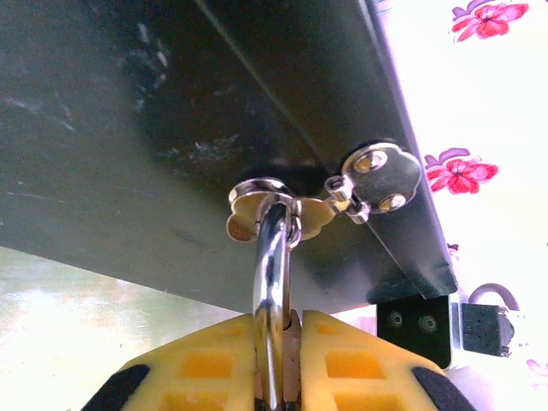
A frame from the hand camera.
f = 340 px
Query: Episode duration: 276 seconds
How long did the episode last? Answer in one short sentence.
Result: The episode lasted 276 seconds.
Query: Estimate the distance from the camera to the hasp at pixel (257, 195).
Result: ~6.4 cm
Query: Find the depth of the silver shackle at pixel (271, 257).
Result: ~6.1 cm
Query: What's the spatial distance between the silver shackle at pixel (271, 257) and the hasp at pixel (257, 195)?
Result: ~1.2 cm
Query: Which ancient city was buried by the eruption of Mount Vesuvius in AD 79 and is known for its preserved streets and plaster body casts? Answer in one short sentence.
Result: The city was Pompeii.
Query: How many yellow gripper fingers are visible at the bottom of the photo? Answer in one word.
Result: Two
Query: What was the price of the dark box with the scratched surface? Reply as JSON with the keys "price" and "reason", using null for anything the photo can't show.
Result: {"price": null, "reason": "The photo does not show what the box cost."}
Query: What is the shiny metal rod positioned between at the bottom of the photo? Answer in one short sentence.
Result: The metal rod is between the yellow gripper fingers.
